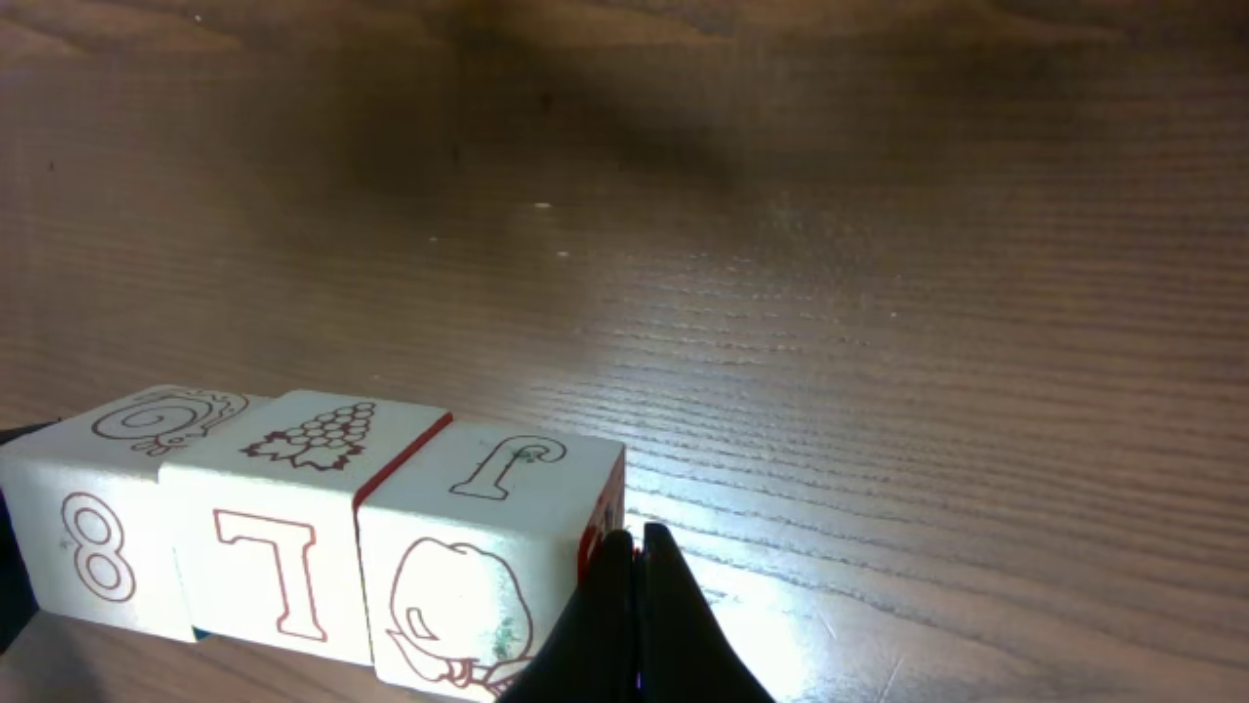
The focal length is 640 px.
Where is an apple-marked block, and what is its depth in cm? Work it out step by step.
Pixel: (488, 518)
Edge pixels: (362, 549), (577, 573)
Apparent size = sqrt((577 - 362)^2 + (573 - 549)^2) = 216 px
Actual size ≈ 2.9 cm
Distance from the camera = focal length * actual size / apparent size = 640 * 2.9 / 216 = 8.6 cm
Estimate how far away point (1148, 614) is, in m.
0.18
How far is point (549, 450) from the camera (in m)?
0.10
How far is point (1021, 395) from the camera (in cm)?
18.3
